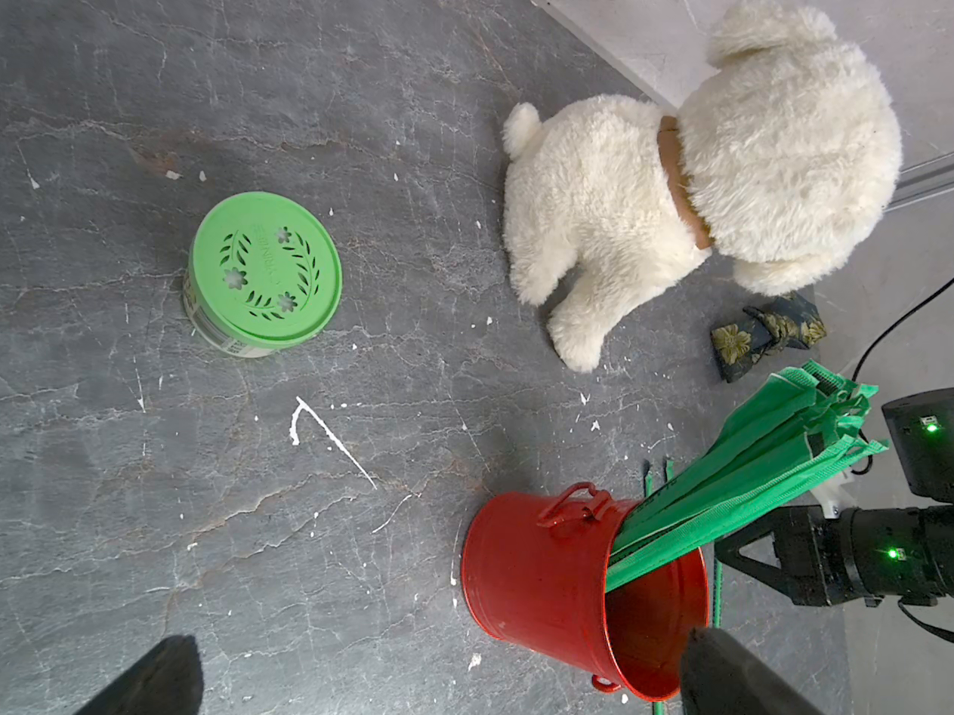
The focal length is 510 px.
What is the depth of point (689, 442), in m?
0.502
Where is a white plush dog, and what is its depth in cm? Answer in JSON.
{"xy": [764, 178], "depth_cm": 28.2}
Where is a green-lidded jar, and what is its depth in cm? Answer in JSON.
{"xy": [266, 281], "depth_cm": 23.0}
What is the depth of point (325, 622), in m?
0.275
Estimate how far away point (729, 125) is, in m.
0.285
